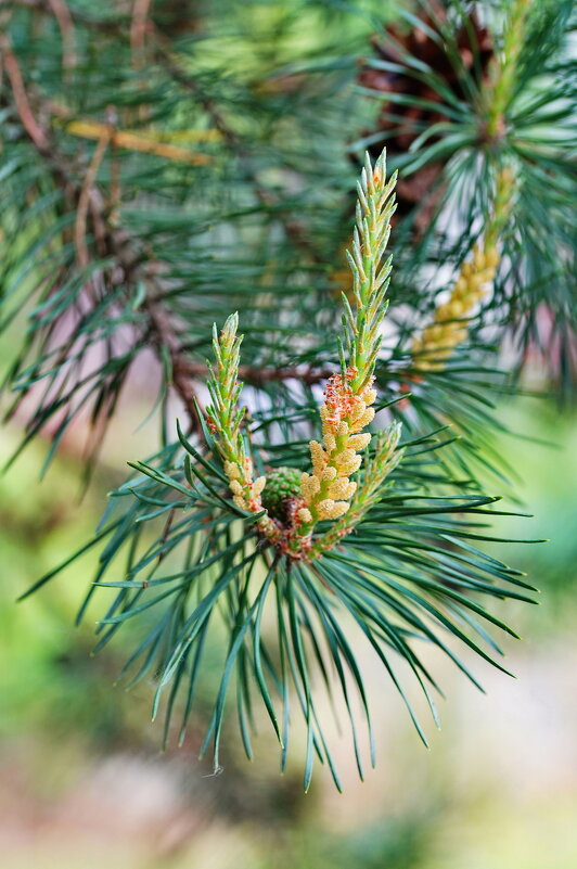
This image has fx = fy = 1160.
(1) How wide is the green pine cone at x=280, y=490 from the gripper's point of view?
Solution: About 0.3 in.
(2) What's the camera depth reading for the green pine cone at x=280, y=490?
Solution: About 10.7 in.
